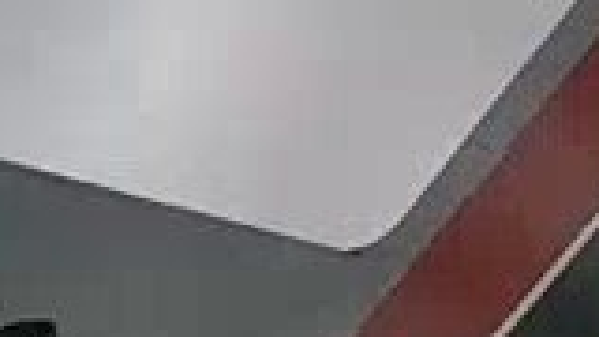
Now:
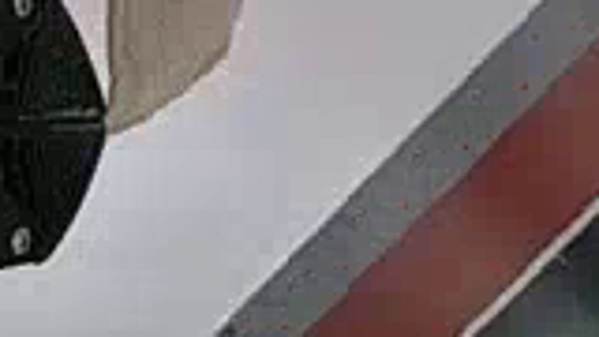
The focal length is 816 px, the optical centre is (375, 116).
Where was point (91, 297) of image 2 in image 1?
[330, 147]
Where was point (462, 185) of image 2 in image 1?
[569, 85]
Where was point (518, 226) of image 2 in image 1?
out of view
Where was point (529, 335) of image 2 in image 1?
out of view
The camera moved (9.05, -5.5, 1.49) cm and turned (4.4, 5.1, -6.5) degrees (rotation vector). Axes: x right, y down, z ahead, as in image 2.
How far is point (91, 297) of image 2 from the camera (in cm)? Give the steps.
Same point in image 1: (330, 147)
Lens distortion: small
Corrected for the turn = (330, 147) rotated by (-4.4, -5.1, 6.5) degrees = (249, 201)
Parallax in x = 249 - 91 = 158 px
Pixels from centre = 249 - 375 = -126 px
Depth = (focal length · move right - pixels from centre · move ahead) / parallax = (816 · 9.05 - (-126) · 1.49) / 158 = (7384.8 - (-187.74)) / 158 = 7572.54 / 158 = 47.9 cm
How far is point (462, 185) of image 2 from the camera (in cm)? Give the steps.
Same point in image 1: (569, 85)
Lens distortion: small
Corrected for the turn = (569, 85) rotated by (-4.4, -5.1, 6.5) degrees = (493, 165)
Parallax in x = 493 - 462 = 31 px
Pixels from centre = 493 - 375 = 118 px
Depth = (focal length · move right - pixels from centre · move ahead) / parallax = (816 · 9.05 - 118 · 1.49) / 31 = (7384.8 - 175.82) / 31 = 7208.98 / 31 = 232.5 cm
